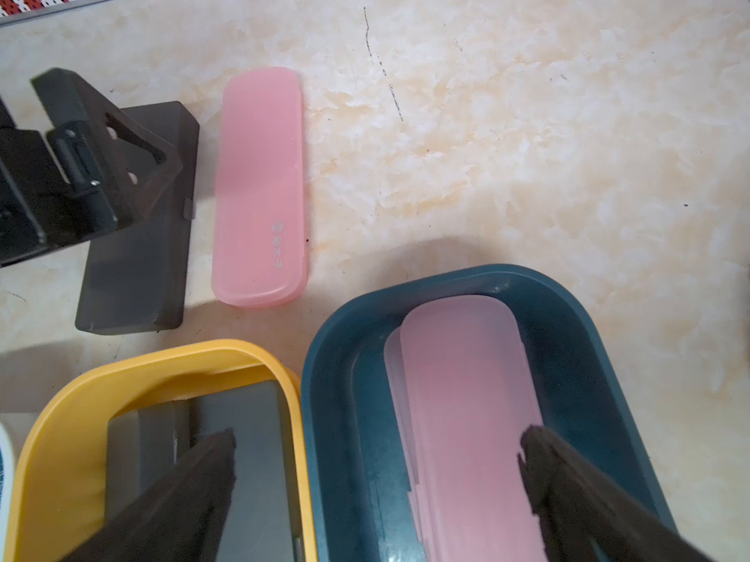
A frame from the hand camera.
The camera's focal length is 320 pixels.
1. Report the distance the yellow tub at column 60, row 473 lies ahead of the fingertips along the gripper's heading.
approximately 5.9 cm
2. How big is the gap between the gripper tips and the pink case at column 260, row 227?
approximately 22.1 cm
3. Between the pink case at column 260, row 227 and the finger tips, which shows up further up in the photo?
the pink case at column 260, row 227
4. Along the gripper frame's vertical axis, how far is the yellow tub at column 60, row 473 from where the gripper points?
9.9 cm down
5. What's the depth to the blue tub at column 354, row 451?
approximately 22.0 cm
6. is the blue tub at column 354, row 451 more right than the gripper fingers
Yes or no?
no
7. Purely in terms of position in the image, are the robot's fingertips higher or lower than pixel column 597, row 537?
higher
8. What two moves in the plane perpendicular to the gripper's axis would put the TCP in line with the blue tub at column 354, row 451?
1.9 cm left, 11.2 cm down
